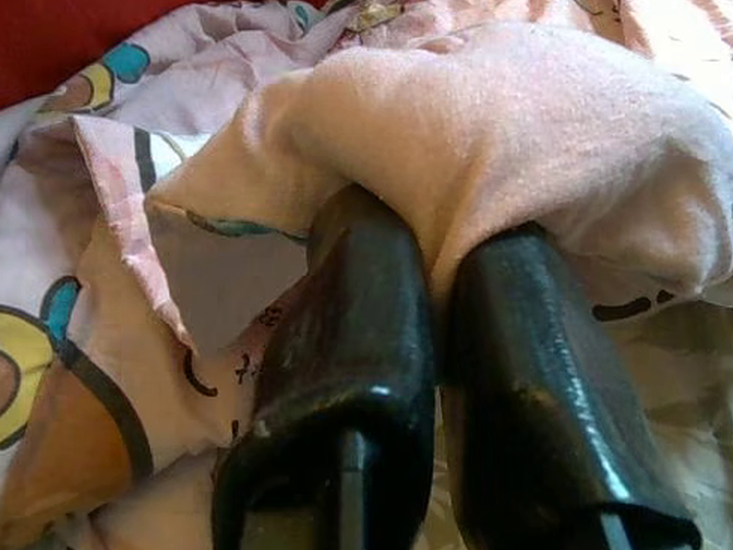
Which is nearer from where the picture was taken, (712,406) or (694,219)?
(694,219)

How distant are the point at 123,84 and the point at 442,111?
0.45 metres

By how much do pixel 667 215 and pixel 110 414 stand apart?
11.07 inches

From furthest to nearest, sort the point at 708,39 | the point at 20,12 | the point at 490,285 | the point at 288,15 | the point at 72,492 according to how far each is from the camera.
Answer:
1. the point at 288,15
2. the point at 708,39
3. the point at 20,12
4. the point at 72,492
5. the point at 490,285

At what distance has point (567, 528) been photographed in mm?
67

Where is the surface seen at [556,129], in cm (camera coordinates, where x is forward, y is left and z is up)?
(7.3, -2.4, 1.8)

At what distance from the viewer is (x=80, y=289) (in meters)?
0.32

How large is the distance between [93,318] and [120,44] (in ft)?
0.93

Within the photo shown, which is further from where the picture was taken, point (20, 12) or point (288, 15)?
point (288, 15)

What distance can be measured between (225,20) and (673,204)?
21.70 inches

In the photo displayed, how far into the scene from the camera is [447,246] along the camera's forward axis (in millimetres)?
68

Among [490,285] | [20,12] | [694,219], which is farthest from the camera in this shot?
[20,12]

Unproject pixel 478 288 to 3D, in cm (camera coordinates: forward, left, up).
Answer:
(6.3, -1.2, -0.1)

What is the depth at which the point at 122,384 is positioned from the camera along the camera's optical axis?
30.3 centimetres

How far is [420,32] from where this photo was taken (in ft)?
1.72

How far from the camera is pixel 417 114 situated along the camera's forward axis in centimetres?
7.2

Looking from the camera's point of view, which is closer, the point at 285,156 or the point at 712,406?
the point at 285,156

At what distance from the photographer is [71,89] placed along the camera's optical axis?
1.442 feet

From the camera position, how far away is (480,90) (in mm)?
75

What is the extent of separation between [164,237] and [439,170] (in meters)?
0.08

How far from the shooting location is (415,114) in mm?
72

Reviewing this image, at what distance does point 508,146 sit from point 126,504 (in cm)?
31.2

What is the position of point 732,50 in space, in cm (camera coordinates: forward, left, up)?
(48.2, -31.5, 19.4)
